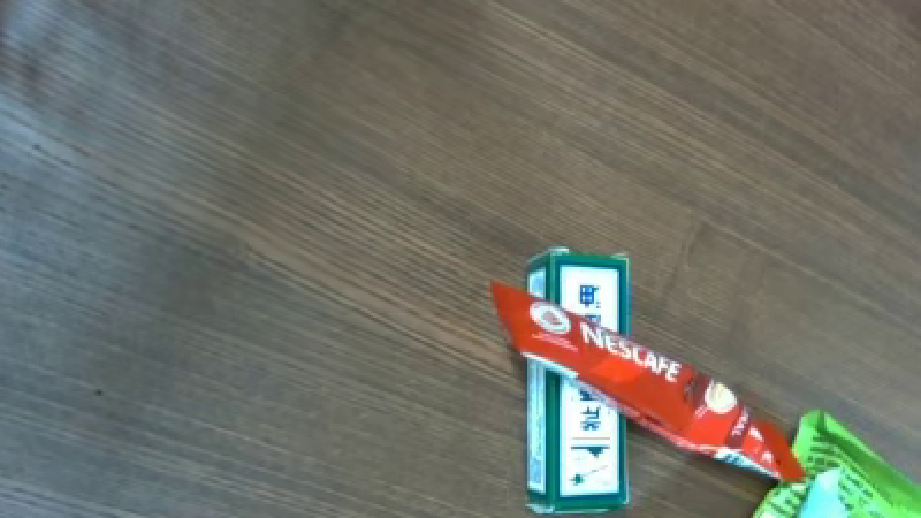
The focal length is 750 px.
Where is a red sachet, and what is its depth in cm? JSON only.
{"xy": [659, 392], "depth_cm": 28.2}
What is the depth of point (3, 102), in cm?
24.2
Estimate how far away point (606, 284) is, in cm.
27.8
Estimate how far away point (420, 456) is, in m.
0.282
